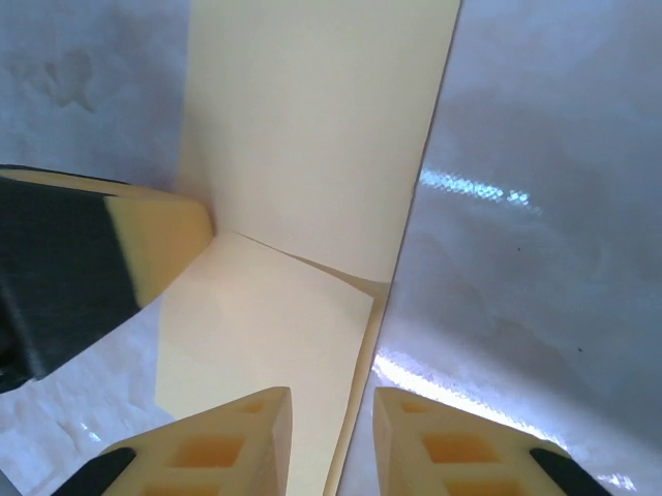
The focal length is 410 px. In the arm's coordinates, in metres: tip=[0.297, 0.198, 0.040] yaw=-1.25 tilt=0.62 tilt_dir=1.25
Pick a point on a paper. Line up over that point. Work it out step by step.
Paper: pixel (253, 319)
Going straight down, the gripper lands at: (389, 359)
Offset right in the picture: about -0.053 m
Offset up in the picture: about 0.006 m
Picture right, in the arm's axes = (cos(yaw), sin(yaw)) = (cos(-1.25), sin(-1.25)) = (0.315, -0.949)
Picture up, in the arm's axes = (-sin(yaw), cos(yaw)) = (0.949, 0.315)
Move = offset right * picture right + offset up * picture up = -0.053 * (0.315, -0.949) + 0.006 * (0.949, 0.315) = (-0.011, 0.052) m
New position = tip + move = (0.297, 0.198) + (-0.011, 0.052) = (0.286, 0.250) m
Length of the move = sqrt((-0.011)^2 + 0.052^2) = 0.053 m
Lined up before moving (within 0.02 m)? 0.053 >= 0.02, so no
